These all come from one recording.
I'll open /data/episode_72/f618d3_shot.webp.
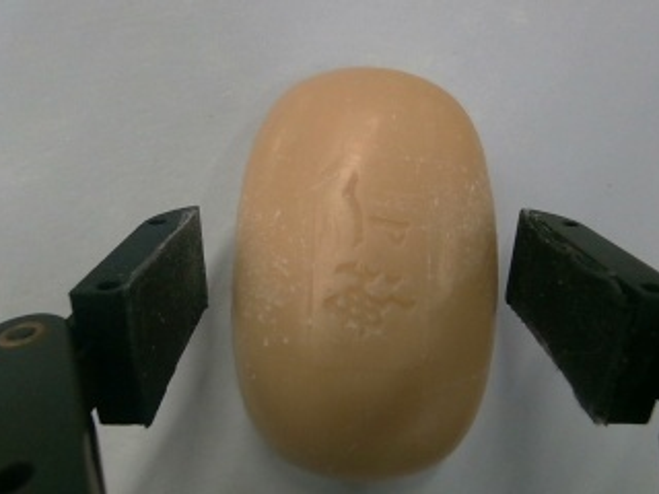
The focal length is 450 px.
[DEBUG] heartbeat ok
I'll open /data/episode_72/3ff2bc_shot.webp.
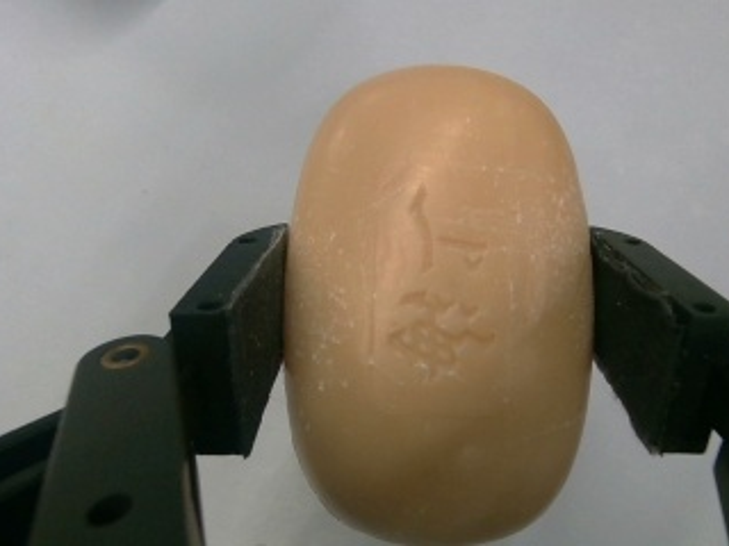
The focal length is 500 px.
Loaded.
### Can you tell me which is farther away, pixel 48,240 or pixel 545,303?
Pixel 48,240.

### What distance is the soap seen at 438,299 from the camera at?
Around 8.1cm.

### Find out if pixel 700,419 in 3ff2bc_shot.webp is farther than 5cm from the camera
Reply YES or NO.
YES.

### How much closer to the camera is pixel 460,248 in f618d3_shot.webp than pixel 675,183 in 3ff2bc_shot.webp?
8.1cm.

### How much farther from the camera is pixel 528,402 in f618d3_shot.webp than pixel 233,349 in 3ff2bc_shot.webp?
3.7cm.

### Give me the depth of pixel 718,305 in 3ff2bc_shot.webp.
Around 7.0cm.

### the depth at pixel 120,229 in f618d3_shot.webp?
Around 11.6cm.

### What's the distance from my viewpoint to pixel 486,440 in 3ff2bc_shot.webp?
Around 7.9cm.

